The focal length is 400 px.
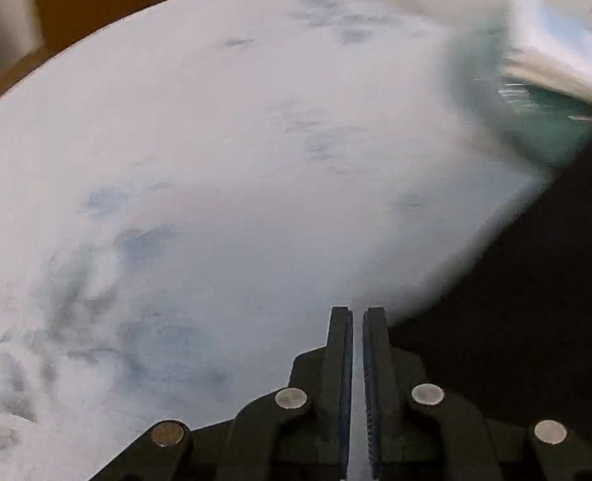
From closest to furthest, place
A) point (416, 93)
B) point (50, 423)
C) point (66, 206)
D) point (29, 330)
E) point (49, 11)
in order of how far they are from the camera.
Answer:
point (50, 423), point (29, 330), point (66, 206), point (416, 93), point (49, 11)

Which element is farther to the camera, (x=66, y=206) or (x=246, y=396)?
(x=66, y=206)

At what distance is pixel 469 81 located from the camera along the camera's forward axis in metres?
0.37

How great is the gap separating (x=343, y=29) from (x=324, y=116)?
0.16 m

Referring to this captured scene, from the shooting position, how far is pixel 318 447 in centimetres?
7.2

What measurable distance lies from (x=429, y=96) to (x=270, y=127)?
162 mm

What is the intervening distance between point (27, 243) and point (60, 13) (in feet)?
1.95

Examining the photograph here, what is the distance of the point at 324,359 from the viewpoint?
98 mm

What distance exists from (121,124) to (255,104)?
0.372ft

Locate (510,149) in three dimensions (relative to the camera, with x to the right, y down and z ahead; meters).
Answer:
(0.196, -0.083, 0.319)

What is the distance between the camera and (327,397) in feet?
0.28

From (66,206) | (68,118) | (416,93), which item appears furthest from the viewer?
(416,93)

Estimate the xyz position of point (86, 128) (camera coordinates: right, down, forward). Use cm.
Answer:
(-17.6, -8.7, 28.5)

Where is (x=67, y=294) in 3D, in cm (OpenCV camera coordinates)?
(-14.2, 3.4, 21.4)

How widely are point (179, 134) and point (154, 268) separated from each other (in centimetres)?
11.4

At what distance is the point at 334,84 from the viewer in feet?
1.11

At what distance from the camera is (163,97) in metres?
0.31

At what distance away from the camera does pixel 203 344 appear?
8.24 inches

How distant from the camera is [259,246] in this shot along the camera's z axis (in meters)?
0.24

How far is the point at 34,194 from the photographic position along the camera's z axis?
0.814 ft

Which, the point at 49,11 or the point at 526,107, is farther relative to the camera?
the point at 49,11

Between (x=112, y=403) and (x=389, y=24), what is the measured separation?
0.47 m

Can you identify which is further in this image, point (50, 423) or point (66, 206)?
point (66, 206)
